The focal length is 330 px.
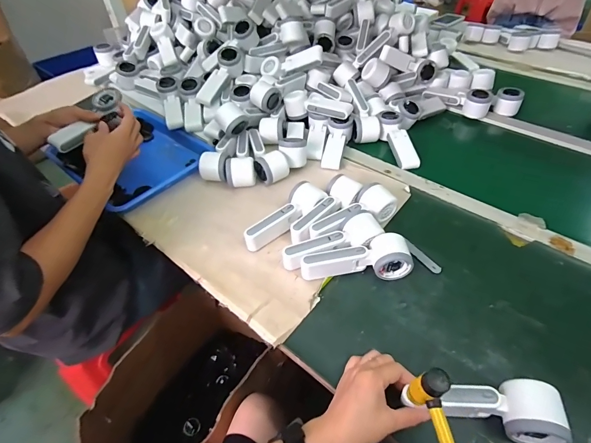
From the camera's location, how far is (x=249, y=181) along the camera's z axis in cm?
67.1

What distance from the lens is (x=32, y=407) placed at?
1060 mm

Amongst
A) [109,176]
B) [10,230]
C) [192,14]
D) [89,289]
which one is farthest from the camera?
[192,14]

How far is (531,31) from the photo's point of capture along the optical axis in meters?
1.159

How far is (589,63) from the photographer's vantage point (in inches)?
39.83

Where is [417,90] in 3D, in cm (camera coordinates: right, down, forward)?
(33.3, -35.9, 91.4)

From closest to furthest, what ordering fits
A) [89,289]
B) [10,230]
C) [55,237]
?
[10,230] < [55,237] < [89,289]

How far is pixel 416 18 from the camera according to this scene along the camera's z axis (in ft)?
3.015

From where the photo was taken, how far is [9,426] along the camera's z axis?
3.375 ft

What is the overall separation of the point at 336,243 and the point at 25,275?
42.1 centimetres

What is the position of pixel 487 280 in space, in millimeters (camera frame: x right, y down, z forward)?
(297, 91, 516)

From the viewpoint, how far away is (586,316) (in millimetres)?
457

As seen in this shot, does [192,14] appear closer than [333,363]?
No

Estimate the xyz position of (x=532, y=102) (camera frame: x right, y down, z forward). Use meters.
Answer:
(0.970, -0.489, 1.370)

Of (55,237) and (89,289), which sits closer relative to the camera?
(55,237)

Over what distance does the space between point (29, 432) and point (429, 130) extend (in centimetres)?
149.2

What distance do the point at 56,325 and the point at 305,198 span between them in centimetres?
51.1

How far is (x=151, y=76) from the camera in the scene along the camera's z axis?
0.951 m

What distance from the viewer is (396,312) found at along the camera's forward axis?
49.0 cm

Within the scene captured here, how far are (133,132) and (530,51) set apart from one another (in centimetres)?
132.6

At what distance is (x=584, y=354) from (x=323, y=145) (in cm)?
55.9

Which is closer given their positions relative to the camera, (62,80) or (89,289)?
(89,289)

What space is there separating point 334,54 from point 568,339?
81.9 cm
